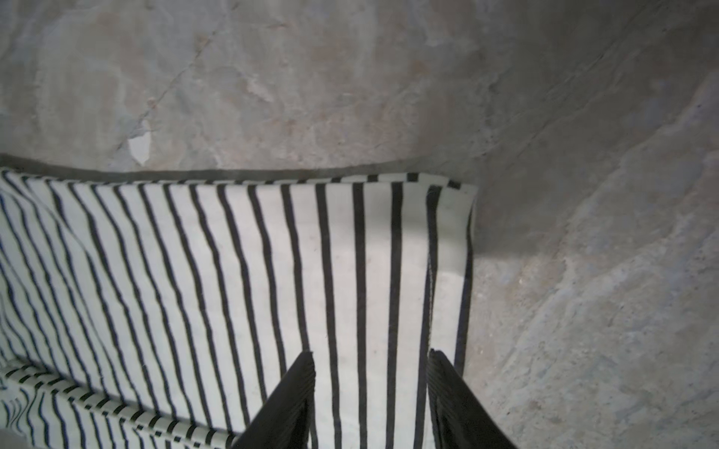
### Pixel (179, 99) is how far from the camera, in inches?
5.1 inches

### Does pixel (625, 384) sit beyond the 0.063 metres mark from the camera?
yes

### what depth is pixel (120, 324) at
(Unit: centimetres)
18.9 centimetres

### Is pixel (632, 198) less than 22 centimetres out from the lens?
yes

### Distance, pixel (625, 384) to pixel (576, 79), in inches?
5.3 inches

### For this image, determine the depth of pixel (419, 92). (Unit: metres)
0.106 metres

